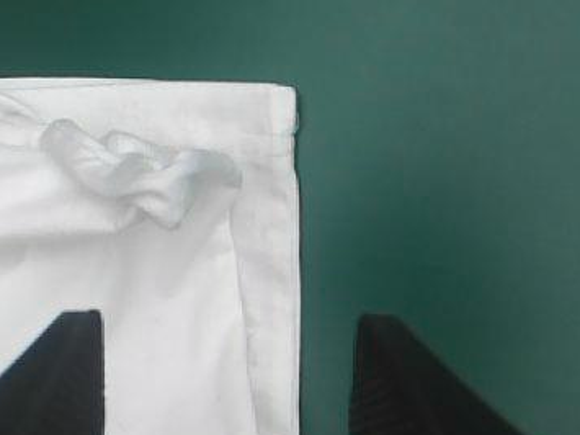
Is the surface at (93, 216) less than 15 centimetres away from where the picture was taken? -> no
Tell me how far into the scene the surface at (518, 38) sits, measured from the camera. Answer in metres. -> 0.269 metres
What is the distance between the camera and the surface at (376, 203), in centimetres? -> 27.7 centimetres
